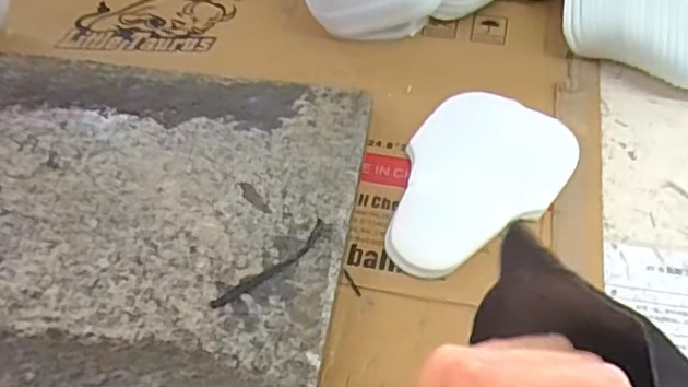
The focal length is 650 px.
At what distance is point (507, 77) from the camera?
565mm

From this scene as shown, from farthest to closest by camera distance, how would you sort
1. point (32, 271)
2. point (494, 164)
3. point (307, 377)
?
point (494, 164)
point (32, 271)
point (307, 377)

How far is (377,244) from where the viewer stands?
46.7 centimetres

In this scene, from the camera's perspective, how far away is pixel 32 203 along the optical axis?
0.466m

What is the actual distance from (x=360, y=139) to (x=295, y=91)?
0.239ft

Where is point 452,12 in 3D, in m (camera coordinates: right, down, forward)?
(0.100, -0.166, 0.594)

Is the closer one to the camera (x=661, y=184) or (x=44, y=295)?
(x=44, y=295)

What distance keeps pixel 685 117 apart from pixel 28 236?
517 mm

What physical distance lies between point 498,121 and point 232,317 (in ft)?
0.838

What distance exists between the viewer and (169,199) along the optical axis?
46.5 cm

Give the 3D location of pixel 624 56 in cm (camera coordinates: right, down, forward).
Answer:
(23.2, -11.4, 53.6)

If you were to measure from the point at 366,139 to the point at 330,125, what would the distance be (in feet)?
0.111

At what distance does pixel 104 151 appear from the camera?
49.5 cm

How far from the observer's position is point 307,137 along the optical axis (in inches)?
19.55

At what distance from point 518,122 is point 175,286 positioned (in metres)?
0.287

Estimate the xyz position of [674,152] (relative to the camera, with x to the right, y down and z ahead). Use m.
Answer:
(0.262, -0.032, 0.512)

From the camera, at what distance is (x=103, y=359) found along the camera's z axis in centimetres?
39.3

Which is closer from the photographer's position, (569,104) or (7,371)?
(7,371)

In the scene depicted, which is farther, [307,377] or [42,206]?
[42,206]

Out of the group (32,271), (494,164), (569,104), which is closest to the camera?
(32,271)

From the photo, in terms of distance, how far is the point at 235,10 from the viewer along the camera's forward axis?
2.073 ft

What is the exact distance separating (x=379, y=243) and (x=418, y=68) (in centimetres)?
18.6

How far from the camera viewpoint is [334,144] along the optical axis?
491 mm
